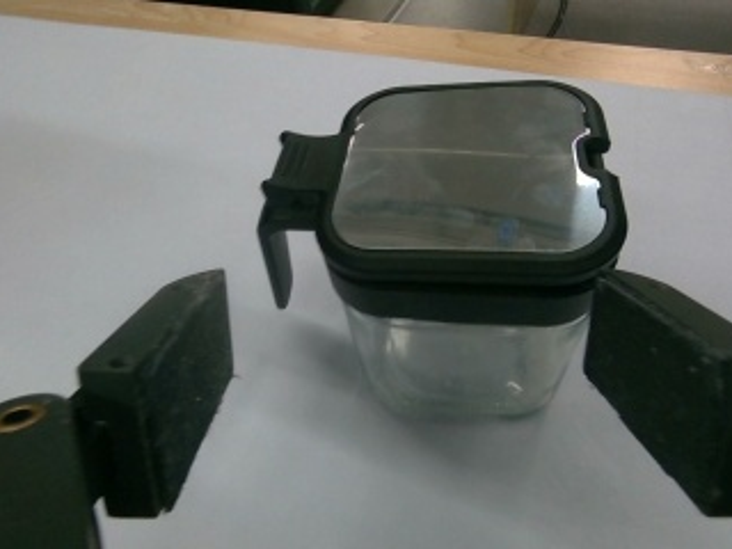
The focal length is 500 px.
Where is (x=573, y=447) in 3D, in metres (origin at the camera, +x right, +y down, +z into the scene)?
(0.067, 0.056, 0.159)

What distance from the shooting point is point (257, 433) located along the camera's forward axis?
0.180 meters

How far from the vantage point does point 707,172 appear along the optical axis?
0.216m

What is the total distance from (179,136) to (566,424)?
258 mm

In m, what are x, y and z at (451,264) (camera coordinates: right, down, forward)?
(0.020, -0.002, 0.113)

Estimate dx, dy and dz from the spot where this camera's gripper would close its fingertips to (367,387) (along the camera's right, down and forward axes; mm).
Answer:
(-9, 33, 72)

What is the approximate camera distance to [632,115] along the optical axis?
245 mm

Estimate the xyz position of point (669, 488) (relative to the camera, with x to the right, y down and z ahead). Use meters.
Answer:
(0.091, 0.064, 0.148)

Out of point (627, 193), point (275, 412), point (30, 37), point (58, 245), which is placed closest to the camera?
point (275, 412)

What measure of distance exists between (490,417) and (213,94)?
0.853 feet

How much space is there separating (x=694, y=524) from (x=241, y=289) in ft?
0.594

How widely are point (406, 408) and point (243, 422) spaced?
0.199 feet

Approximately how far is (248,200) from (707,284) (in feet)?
0.671

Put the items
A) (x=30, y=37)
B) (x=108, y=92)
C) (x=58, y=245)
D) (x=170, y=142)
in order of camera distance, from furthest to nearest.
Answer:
(x=30, y=37)
(x=108, y=92)
(x=170, y=142)
(x=58, y=245)

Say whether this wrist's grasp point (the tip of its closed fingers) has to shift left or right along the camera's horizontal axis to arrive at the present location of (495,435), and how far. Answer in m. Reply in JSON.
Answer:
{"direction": "right", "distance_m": 0.034}

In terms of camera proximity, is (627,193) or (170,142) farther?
(170,142)

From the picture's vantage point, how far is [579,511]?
148mm

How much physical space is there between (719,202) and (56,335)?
29.2cm

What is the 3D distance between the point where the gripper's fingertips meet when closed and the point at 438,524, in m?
0.081

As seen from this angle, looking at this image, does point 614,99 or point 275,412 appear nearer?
point 275,412

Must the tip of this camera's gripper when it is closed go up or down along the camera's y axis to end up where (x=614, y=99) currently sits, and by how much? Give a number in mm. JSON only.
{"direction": "up", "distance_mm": 99}

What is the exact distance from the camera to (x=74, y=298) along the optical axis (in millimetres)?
231

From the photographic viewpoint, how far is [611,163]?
22.9 centimetres

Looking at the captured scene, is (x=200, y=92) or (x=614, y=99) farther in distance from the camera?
(x=200, y=92)

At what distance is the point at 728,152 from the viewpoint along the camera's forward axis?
0.726ft

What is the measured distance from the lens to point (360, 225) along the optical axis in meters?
0.123

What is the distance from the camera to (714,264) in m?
0.189
